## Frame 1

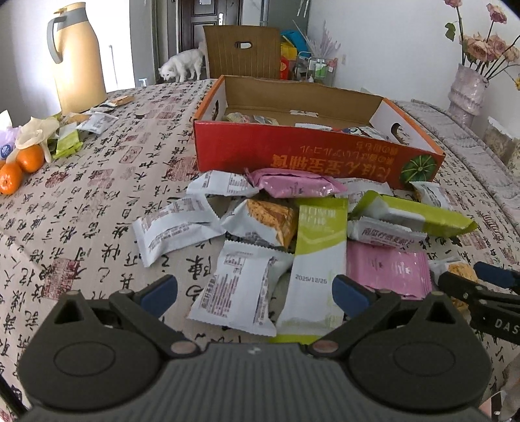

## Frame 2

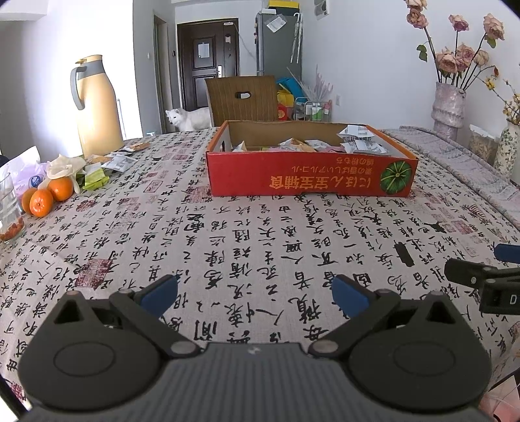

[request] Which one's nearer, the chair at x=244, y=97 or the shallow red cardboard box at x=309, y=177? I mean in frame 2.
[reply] Between the chair at x=244, y=97 and the shallow red cardboard box at x=309, y=177, the one more in the foreground is the shallow red cardboard box.
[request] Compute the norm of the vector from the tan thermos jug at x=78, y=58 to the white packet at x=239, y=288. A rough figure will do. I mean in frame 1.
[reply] The distance of the tan thermos jug at x=78, y=58 from the white packet at x=239, y=288 is about 63 cm.
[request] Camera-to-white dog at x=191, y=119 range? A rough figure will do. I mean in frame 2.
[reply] The depth of the white dog at x=191, y=119 is 254 cm.
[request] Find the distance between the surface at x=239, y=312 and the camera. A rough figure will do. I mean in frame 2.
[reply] The surface at x=239, y=312 has a depth from the camera of 19 cm.
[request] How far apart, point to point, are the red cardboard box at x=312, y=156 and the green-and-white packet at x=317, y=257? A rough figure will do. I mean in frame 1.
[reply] The distance of the red cardboard box at x=312, y=156 from the green-and-white packet at x=317, y=257 is about 13 cm.
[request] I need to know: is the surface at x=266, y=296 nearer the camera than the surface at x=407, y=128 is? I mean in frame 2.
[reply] Yes.
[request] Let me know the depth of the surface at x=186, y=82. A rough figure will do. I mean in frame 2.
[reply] Measured from the camera, the surface at x=186, y=82 is 411 cm away.
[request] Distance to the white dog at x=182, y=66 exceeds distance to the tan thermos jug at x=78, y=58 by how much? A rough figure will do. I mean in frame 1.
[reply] The depth offset of the white dog at x=182, y=66 relative to the tan thermos jug at x=78, y=58 is 209 cm.
